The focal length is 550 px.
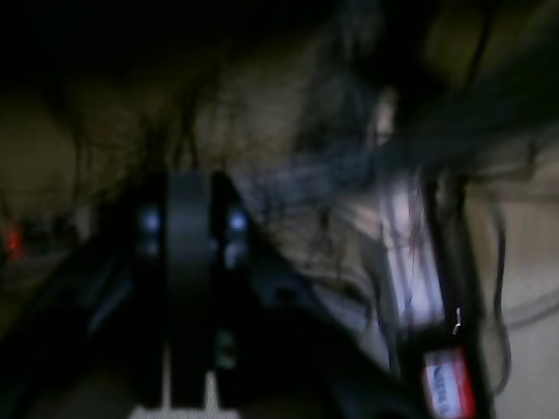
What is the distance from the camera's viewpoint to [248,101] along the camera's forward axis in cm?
79.8

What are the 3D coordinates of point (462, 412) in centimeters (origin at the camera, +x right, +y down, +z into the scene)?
(21.5, 24.5, 69.6)

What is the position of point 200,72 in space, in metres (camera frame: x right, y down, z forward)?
(-0.116, -0.195, 0.794)

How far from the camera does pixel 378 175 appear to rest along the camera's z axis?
73.3 cm

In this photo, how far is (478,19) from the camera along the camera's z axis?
0.814m

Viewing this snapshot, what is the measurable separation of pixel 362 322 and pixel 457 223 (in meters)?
0.169

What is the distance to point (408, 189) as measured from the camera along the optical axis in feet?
2.383

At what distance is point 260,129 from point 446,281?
0.317 m

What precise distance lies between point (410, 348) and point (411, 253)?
4.65 inches

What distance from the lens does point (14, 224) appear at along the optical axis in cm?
71.1

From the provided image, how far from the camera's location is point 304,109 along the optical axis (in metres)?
0.799

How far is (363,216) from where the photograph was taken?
740 millimetres

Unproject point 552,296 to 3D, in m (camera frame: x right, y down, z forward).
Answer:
(0.362, 0.121, 0.815)

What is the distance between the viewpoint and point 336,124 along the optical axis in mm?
800

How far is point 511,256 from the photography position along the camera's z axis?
81.5 cm

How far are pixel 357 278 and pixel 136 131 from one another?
371 millimetres

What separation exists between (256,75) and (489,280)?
0.429 metres

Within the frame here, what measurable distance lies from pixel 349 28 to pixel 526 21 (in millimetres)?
228
